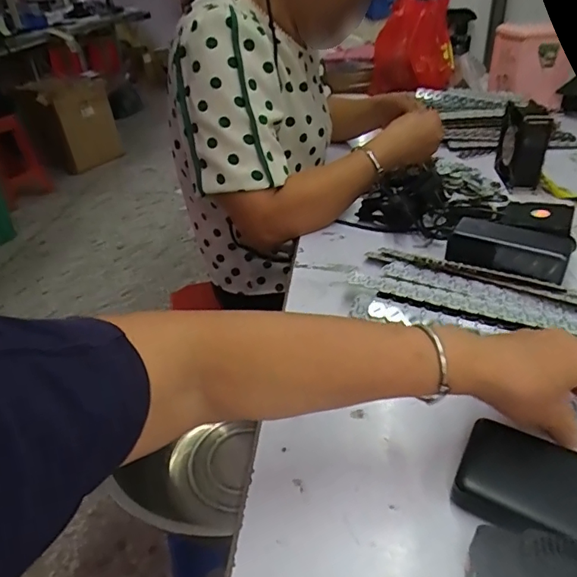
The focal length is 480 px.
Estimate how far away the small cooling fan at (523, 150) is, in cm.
79.6
